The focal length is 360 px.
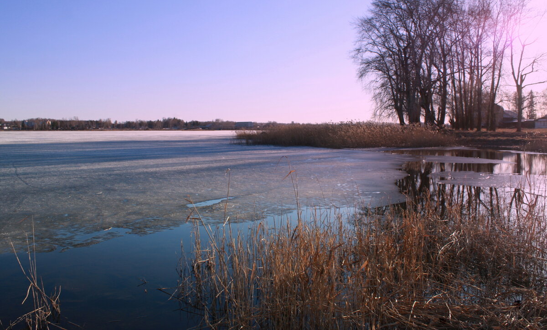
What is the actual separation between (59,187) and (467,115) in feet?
108

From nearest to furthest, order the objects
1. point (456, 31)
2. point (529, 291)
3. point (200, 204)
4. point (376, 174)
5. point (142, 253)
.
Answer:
point (529, 291), point (142, 253), point (200, 204), point (376, 174), point (456, 31)

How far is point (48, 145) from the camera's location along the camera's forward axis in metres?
21.5

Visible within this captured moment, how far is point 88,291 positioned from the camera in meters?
2.99

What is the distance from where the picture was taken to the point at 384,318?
7.76ft

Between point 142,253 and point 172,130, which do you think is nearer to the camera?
point 142,253

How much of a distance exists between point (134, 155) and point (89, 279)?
1278cm

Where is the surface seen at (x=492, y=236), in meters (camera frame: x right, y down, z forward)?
(2.22, 0.73, 3.68)

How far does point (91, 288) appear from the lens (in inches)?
119

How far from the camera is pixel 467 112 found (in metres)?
32.0

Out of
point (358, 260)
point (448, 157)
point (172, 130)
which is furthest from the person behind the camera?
point (172, 130)

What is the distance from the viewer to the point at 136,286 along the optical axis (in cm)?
307

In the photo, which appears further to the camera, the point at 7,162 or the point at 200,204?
the point at 7,162

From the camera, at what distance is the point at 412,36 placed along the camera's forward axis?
25.8 m

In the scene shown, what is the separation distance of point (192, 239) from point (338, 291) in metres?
2.26

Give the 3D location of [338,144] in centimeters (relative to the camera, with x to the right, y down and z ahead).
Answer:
(393, -122, 2177)

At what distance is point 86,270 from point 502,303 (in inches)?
134

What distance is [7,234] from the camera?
14.3 feet

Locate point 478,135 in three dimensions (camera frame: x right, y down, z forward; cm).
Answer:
(1443, -210, 2552)

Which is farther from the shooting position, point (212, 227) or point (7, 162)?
point (7, 162)

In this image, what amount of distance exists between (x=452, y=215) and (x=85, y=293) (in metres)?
4.07

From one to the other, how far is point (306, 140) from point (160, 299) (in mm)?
22044

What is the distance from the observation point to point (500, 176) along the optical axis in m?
8.64
